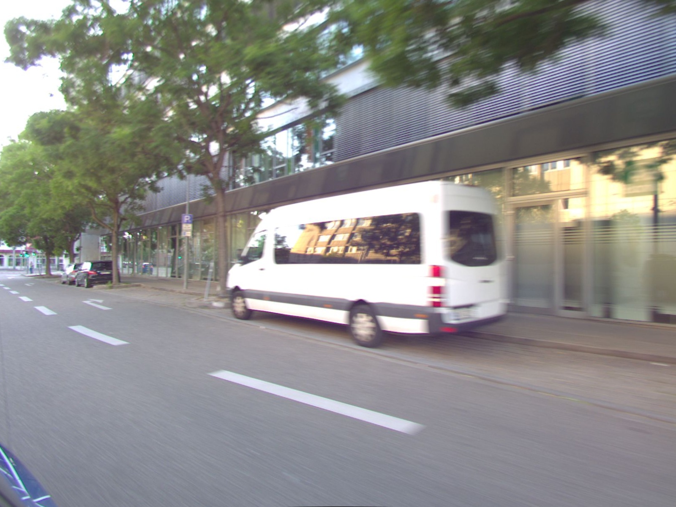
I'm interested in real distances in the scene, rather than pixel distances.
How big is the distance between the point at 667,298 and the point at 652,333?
921 millimetres

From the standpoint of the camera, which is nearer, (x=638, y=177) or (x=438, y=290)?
(x=438, y=290)

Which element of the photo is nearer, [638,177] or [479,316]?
[479,316]

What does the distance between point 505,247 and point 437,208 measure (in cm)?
178

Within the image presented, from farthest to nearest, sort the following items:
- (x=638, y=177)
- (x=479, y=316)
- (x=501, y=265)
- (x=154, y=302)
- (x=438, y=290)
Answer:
(x=154, y=302) > (x=638, y=177) > (x=501, y=265) > (x=479, y=316) > (x=438, y=290)

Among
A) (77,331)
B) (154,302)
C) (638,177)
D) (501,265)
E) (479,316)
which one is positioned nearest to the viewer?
(479,316)

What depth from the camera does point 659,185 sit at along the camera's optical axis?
312 inches

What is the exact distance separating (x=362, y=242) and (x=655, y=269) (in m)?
5.80

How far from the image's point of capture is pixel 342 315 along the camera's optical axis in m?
7.26

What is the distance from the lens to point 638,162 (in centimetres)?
820

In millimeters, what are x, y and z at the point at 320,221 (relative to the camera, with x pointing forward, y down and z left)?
(7880, -590, 314)

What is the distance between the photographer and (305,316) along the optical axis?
802 cm

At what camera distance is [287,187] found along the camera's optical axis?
15.3 meters

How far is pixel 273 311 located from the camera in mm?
8961

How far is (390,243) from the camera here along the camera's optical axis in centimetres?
853

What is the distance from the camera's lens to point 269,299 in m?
8.99

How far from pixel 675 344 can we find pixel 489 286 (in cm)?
306

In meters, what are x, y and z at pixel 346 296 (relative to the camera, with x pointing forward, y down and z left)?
(7.20, 0.71, -0.14)

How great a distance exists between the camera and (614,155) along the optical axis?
9.20 metres

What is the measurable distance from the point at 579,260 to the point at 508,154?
2.85 m

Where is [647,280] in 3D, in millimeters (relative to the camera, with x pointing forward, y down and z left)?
(8106, 512, -5985)

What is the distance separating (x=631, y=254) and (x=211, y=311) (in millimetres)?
10164

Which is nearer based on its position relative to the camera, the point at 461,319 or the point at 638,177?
the point at 461,319
